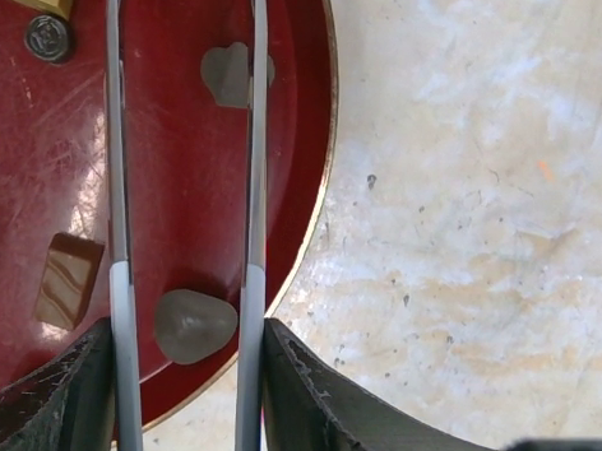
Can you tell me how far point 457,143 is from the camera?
0.248m

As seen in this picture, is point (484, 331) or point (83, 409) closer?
point (83, 409)

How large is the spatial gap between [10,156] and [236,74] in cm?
9.7

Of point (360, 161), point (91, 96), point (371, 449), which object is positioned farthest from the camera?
point (360, 161)

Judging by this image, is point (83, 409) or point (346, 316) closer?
point (83, 409)

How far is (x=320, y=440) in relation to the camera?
7.6cm

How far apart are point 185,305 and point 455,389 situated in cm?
13.8

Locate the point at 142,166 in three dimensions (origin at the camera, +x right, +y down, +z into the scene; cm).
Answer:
(-6.5, -2.4, 22.1)

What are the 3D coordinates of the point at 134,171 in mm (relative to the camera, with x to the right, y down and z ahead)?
(-69, -22, 220)

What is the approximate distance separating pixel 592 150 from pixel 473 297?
3.10 inches

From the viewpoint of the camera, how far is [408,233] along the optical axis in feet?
0.825

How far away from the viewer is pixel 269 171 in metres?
0.232

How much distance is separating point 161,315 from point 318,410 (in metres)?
0.144

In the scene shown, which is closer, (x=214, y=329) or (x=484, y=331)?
(x=214, y=329)

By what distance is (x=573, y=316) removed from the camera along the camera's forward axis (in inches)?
10.79

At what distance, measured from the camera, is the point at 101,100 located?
21.2 centimetres

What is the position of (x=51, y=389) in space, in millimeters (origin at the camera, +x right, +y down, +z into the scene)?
(-42, 27, 85)

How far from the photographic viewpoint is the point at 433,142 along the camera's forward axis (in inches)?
9.67

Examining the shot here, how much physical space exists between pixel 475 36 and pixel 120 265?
0.180 metres

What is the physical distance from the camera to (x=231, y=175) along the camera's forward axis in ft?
0.750

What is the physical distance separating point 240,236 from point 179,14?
9.2cm

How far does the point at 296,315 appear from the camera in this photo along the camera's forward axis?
0.249 metres

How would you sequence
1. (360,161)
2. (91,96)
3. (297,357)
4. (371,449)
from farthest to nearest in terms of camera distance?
(360,161)
(91,96)
(297,357)
(371,449)
